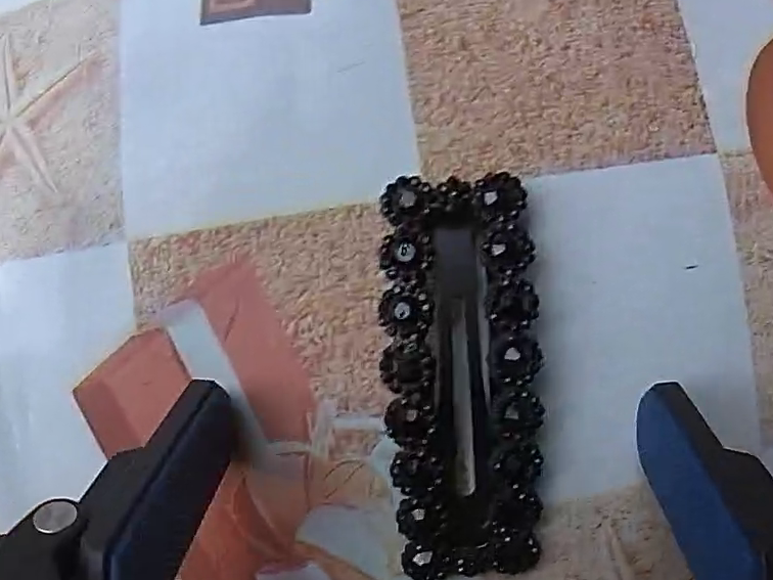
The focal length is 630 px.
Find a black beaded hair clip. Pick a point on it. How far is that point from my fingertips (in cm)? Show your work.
Where the fingertips would meet: at (433, 385), depth ≈ 13.1 cm
Black beaded hair clip: at (458, 309), depth ≈ 11.6 cm
Ahead = object depth − fingertip depth = 11.6 − 13.1 = -1.5 cm
Right of the fingertips ≈ 0.5 cm
Down from the fingertips ≈ -1.9 cm
Straight-line distance = √(ahead² + right² + down²) = √((-1.5)² + 0.5² + (-1.9)²) = 2.5 cm
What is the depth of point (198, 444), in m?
0.10
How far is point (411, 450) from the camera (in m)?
0.11
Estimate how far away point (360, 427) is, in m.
0.12
